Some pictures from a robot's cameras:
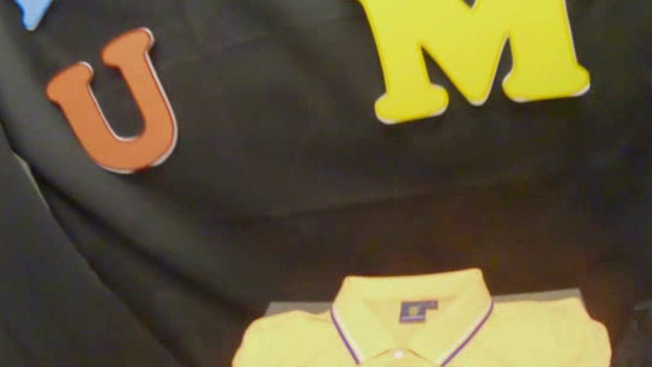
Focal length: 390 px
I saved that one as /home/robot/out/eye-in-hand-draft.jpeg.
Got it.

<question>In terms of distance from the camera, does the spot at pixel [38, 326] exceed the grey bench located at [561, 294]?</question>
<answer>yes</answer>
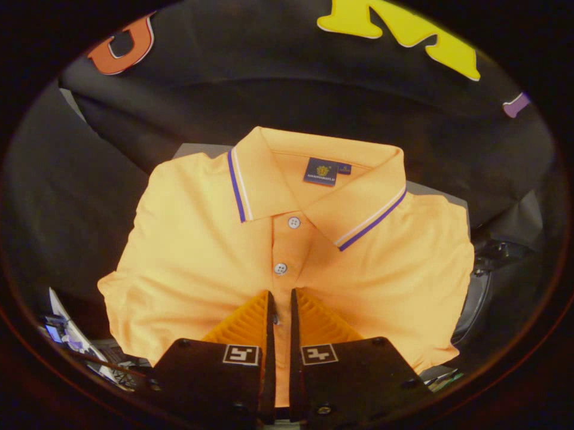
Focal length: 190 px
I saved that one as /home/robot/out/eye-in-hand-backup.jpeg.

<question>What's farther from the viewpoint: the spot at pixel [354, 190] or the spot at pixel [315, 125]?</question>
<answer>the spot at pixel [315, 125]</answer>
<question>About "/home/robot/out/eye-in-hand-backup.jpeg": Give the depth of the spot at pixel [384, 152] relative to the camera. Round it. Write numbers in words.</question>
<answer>six inches</answer>
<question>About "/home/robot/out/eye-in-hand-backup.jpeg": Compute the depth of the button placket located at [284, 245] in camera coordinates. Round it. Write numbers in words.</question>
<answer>six inches</answer>
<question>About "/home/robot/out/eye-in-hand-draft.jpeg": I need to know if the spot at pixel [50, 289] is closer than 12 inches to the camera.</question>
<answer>no</answer>
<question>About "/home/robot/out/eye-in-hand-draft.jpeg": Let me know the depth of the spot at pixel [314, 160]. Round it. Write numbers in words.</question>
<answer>twenty-seven inches</answer>
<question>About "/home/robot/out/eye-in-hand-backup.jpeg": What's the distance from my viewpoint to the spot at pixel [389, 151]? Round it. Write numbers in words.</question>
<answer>six inches</answer>
